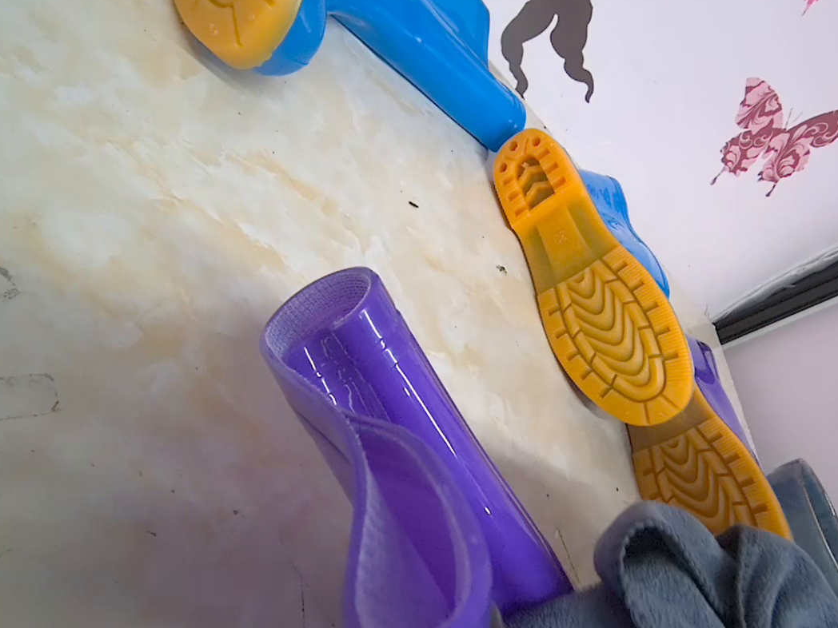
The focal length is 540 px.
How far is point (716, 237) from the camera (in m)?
0.833
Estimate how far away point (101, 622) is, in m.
0.145
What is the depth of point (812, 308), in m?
0.866
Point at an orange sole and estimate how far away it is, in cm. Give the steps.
Location: (606, 311)
Opposite edges: (495, 162), (673, 417)
Apparent size = sqrt((673 - 495)**2 + (417 - 162)**2) = 311 px
Real size ~ 23.3 cm
Depth = focal length * real size / apparent size = 540 * 23.3 / 311 = 40.5 cm
